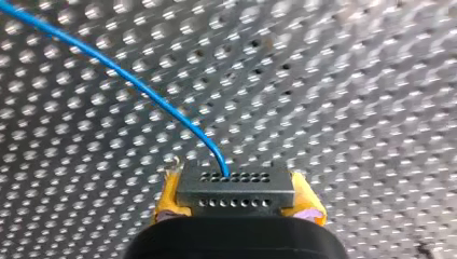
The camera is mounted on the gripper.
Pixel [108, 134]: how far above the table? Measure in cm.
0.0 cm
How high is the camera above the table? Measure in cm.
22.1 cm
